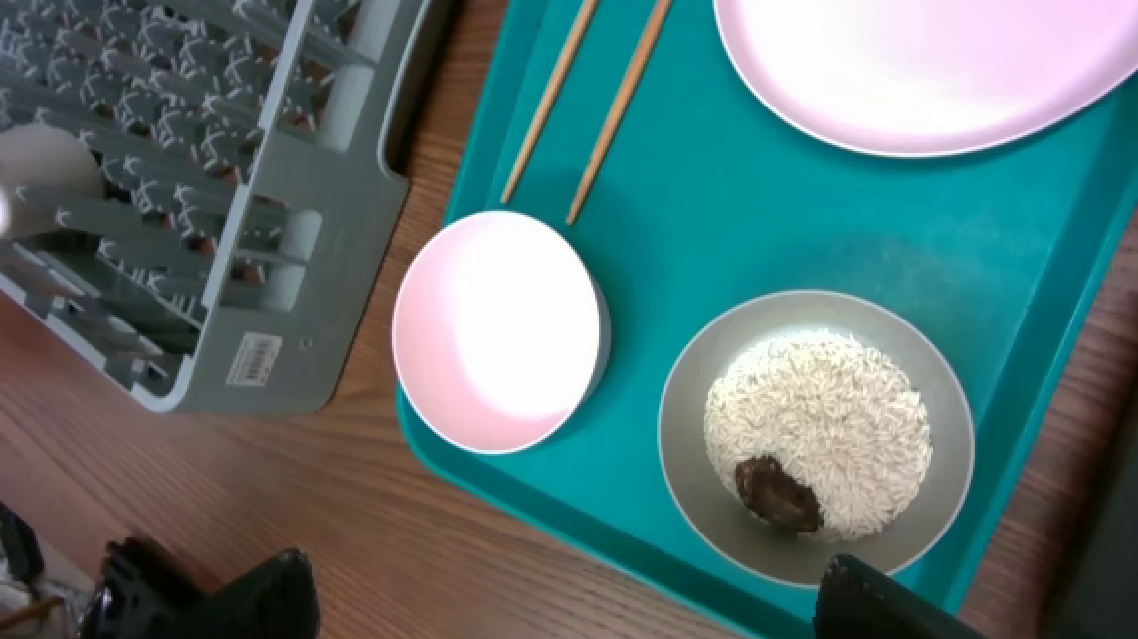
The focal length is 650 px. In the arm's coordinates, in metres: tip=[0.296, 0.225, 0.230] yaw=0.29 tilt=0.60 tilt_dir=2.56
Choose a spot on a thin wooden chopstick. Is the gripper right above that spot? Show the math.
Thin wooden chopstick: pixel (651, 42)
Where the gripper would land: (756, 436)
Offset right in the picture ≈ -0.055 m
Offset up in the picture ≈ 0.198 m
Picture right, in the arm's axes = (cos(yaw), sin(yaw)) = (cos(0.29), sin(0.29)) = (0.958, 0.286)
Picture up, in the arm's axes = (-sin(yaw), cos(yaw)) = (-0.286, 0.958)
Move = offset right × picture right + offset up × picture up = -0.055 × (0.958, 0.286) + 0.198 × (-0.286, 0.958) = (-0.109, 0.174) m
New position = tip + move = (0.296, 0.225) + (-0.109, 0.174) = (0.187, 0.399) m
Length of the move = √((-0.109)² + 0.174²) = 0.205 m
Lined up (within 0.02 m)? 0.205 ≥ 0.02, so no
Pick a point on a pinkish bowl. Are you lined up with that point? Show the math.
Pinkish bowl: pixel (500, 317)
Where the gripper would land: (756, 436)
Offset right in the picture ≈ -0.138 m
Offset up in the picture ≈ 0.057 m
Picture right, in the arm's axes = (cos(yaw), sin(yaw)) = (cos(0.29), sin(0.29)) = (0.958, 0.286)
Picture up, in the arm's axes = (-sin(yaw), cos(yaw)) = (-0.286, 0.958)
Move = offset right × picture right + offset up × picture up = -0.138 × (0.958, 0.286) + 0.057 × (-0.286, 0.958) = (-0.149, 0.015) m
New position = tip + move = (0.296, 0.225) + (-0.149, 0.015) = (0.147, 0.240) m
Length of the move = √((-0.149)² + 0.015²) = 0.150 m
Lined up (within 0.02 m)? 0.150 ≥ 0.02, so no
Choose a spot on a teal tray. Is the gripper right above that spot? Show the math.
Teal tray: pixel (735, 213)
Where the gripper would land: (756, 436)
Offset right in the picture ≈ -0.012 m
Offset up in the picture ≈ 0.106 m
Picture right, in the arm's axes = (cos(yaw), sin(yaw)) = (cos(0.29), sin(0.29)) = (0.958, 0.286)
Picture up, in the arm's axes = (-sin(yaw), cos(yaw)) = (-0.286, 0.958)
Move = offset right × picture right + offset up × picture up = -0.012 × (0.958, 0.286) + 0.106 × (-0.286, 0.958) = (-0.042, 0.098) m
New position = tip + move = (0.296, 0.225) + (-0.042, 0.098) = (0.254, 0.323) m
Length of the move = √((-0.042)² + 0.098²) = 0.107 m
Lined up (within 0.02 m)? 0.107 ≥ 0.02, so no
